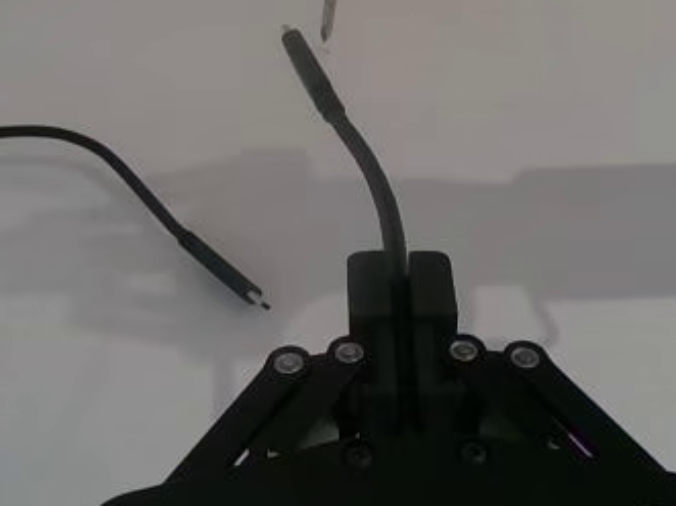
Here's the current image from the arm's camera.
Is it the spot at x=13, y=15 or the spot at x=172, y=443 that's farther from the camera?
the spot at x=13, y=15
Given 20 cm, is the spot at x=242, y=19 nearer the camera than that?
no
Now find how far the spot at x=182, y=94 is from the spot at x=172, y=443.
around 18.0 cm
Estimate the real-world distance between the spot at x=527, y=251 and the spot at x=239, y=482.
around 20.0 cm
